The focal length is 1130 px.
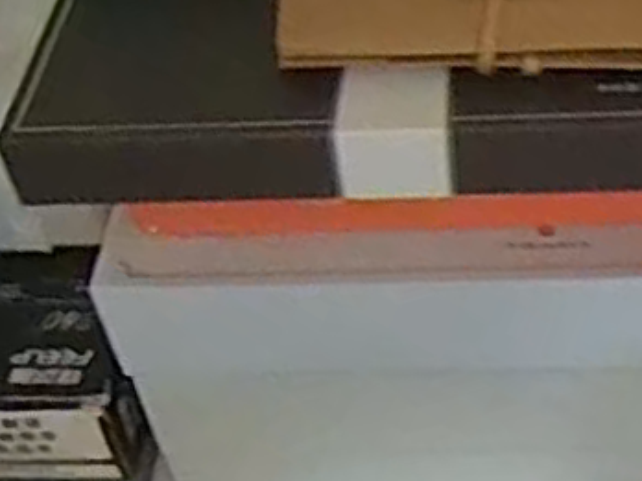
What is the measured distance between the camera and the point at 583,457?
0.45 m

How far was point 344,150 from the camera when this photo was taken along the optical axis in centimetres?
32.1

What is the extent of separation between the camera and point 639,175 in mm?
341

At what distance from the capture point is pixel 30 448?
0.45 metres

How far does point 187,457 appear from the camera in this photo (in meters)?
0.46

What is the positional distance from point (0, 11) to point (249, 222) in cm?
15.4

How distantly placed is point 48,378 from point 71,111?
118 mm

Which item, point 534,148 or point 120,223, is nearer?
point 534,148

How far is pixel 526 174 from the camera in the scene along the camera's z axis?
1.100 ft

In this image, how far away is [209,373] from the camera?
436 mm

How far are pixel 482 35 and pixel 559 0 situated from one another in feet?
0.08

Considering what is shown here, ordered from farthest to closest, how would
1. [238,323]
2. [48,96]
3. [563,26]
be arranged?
1. [238,323]
2. [48,96]
3. [563,26]

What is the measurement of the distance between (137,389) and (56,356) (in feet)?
0.13

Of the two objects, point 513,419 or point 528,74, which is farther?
point 513,419

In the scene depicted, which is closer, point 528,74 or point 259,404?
point 528,74

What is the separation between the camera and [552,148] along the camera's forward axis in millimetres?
329

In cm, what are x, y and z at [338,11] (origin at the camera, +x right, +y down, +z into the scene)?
(0.5, -6.9, 33.8)

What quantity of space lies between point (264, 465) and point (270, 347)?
5.8 centimetres

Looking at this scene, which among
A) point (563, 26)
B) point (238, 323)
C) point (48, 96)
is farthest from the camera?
point (238, 323)

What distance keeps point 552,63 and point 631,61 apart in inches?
0.90

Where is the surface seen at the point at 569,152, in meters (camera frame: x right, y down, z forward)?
(0.074, -0.026, 0.331)

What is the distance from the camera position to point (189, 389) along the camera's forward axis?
0.44 m

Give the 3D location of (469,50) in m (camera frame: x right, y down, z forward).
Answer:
(0.043, -0.055, 0.320)
